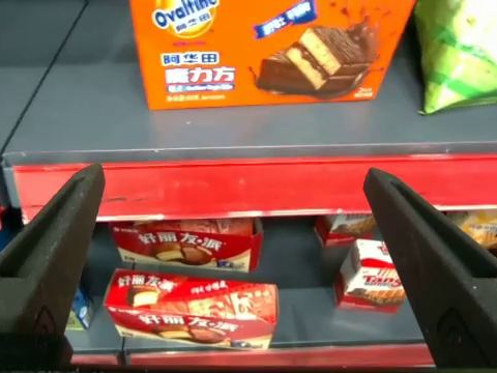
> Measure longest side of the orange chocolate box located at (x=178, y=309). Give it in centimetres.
My estimate is 24.7cm.
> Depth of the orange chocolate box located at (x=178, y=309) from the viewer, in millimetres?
Around 477mm.
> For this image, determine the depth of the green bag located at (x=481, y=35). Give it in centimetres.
I'd say 23.9cm.
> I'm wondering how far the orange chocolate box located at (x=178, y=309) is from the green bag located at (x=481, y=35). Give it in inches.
Looks like 17.4in.
